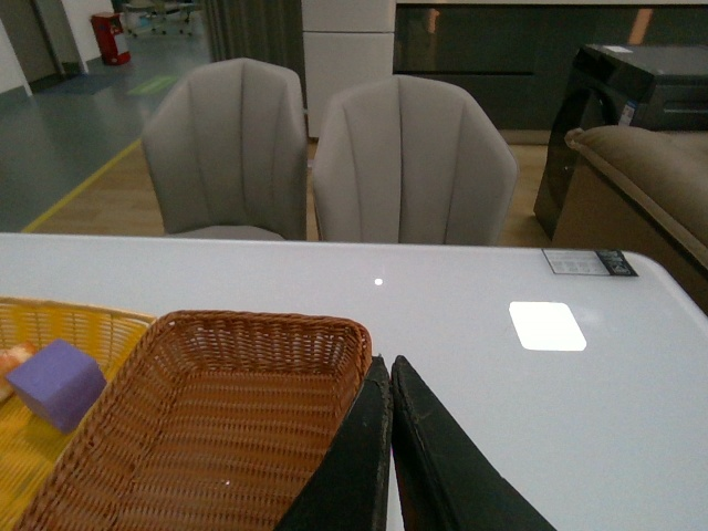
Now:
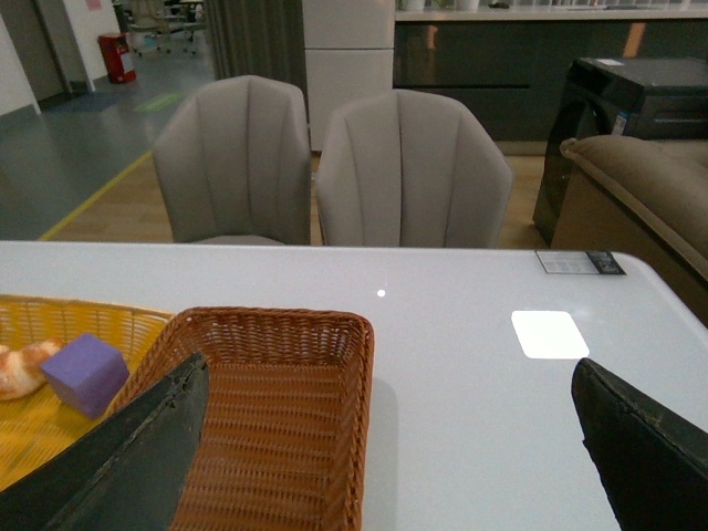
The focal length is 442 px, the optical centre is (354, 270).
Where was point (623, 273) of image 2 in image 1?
[635, 275]
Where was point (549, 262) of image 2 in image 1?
[556, 262]
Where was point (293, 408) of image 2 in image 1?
[283, 423]
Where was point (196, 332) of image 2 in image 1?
[179, 337]
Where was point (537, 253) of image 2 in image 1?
[544, 252]
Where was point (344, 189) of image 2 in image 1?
[341, 180]
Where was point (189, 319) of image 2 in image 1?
[172, 323]
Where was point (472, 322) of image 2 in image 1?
[476, 326]
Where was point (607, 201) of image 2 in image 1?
[613, 195]
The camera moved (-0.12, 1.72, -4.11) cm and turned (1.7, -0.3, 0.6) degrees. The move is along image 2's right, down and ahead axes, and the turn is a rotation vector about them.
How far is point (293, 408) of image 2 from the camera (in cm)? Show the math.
Same point in image 1: (283, 423)
Lens distortion: small
Corrected for the turn = (283, 423) rotated by (-1.7, 0.3, -0.6) degrees = (286, 438)
Disparity in y = 438 - 408 = 30 px
Pixels from centre = 438 - 270 = 168 px
Depth = (focal length * move down - pixels from centre * move ahead) / disparity = (442 * 1.72 - 168 * (-4.11)) / 30 = (760.24 - (-690.48)) / 30 = 1450.72 / 30 = 48.4 cm
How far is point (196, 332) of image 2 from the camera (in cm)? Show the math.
Same point in image 1: (179, 337)
Lens distortion: small
Corrected for the turn = (179, 337) rotated by (-1.7, 0.3, -0.6) degrees = (182, 352)
Disparity in y = 352 - 332 = 20 px
Pixels from centre = 352 - 270 = 82 px
Depth = (focal length * move down - pixels from centre * move ahead) / disparity = (442 * 1.72 - 82 * (-4.11)) / 20 = (760.24 - (-337.02)) / 20 = 1097.26 / 20 = 54.9 cm
